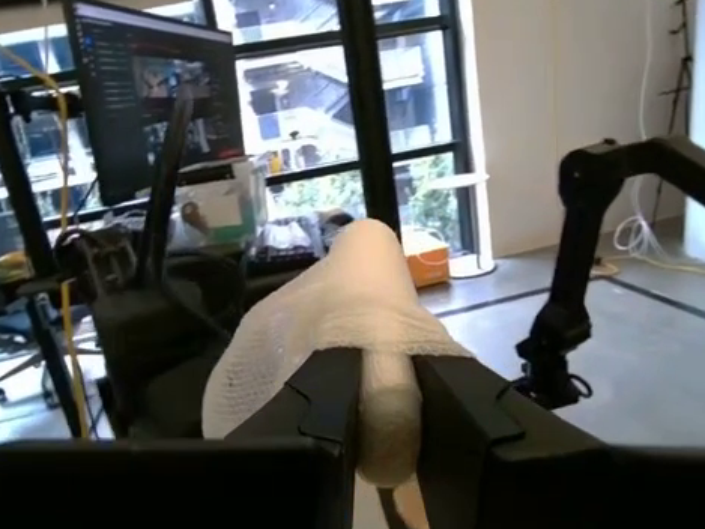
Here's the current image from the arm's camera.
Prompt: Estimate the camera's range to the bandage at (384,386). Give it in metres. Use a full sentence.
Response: In this image, the depth of the bandage at (384,386) is roughly 0.083 metres.

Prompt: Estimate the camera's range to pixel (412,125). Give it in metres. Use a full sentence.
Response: In this image, the depth of pixel (412,125) is roughly 3.421 metres.

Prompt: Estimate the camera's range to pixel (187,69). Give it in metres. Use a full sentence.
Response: In this image, the depth of pixel (187,69) is roughly 1.113 metres.

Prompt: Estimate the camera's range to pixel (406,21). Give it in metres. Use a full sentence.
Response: In this image, the depth of pixel (406,21) is roughly 3.185 metres.

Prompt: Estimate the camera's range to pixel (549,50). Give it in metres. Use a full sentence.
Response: In this image, the depth of pixel (549,50) is roughly 3.111 metres.

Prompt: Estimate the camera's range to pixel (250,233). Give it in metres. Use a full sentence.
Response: In this image, the depth of pixel (250,233) is roughly 0.996 metres.

